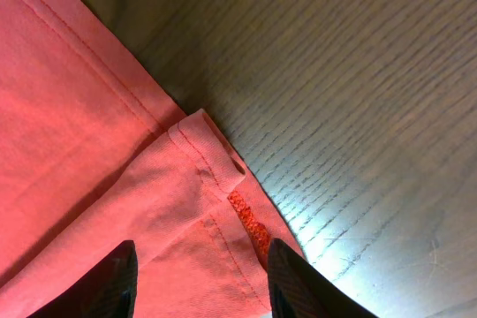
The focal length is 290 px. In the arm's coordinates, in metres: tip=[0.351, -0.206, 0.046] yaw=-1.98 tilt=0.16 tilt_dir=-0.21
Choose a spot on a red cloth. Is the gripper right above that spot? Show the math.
Red cloth: pixel (49, 184)
Where the gripper would land: (203, 202)
Error right in the picture ~ -0.083 m
Error up in the picture ~ 0.003 m
Picture right, in the arm's axes = (cos(yaw), sin(yaw)) = (cos(-1.98), sin(-1.98)) = (-0.398, -0.917)
Picture up, in the arm's axes = (-sin(yaw), cos(yaw)) = (0.917, -0.398)
Move = error right * picture right + error up * picture up = -0.083 * (-0.398, -0.917) + 0.003 * (0.917, -0.398) = (0.036, 0.075) m
Target = tip + move = (0.351, -0.206) + (0.036, 0.075) = (0.387, -0.131) m
Length of the move = sqrt(0.036**2 + 0.075**2) = 0.083 m
Lined up (within 0.02 m)? 0.083 >= 0.02, so no
